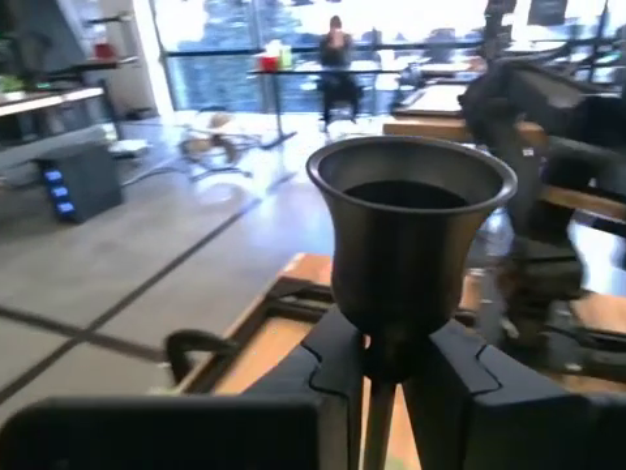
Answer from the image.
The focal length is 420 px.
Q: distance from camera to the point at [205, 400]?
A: It's roughly 36 mm from the lens.
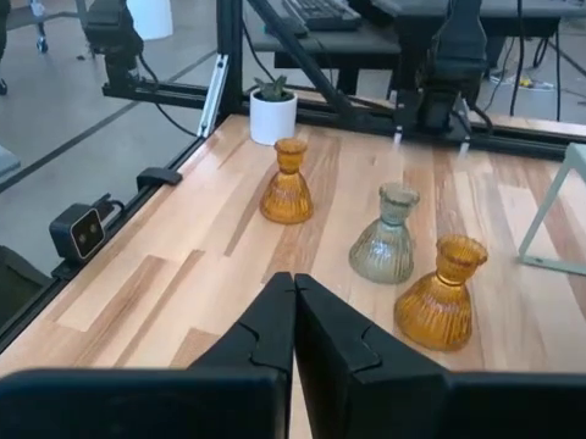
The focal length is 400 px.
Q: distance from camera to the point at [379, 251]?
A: It's roughly 411 mm from the lens.
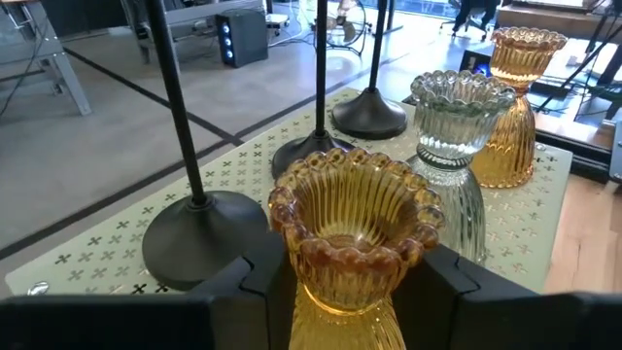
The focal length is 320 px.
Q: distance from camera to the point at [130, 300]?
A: It's roughly 35 mm from the lens.
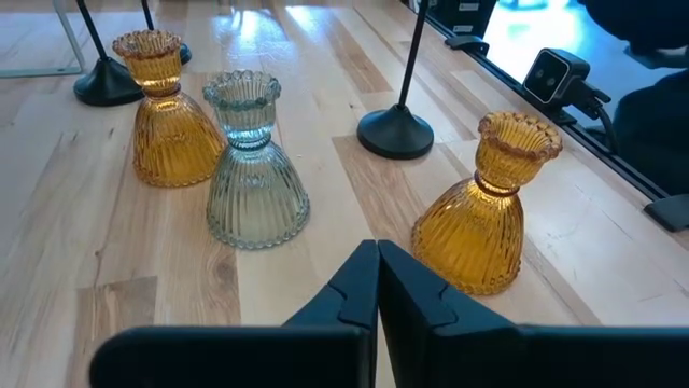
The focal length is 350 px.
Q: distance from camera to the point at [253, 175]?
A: It's roughly 215 mm from the lens.
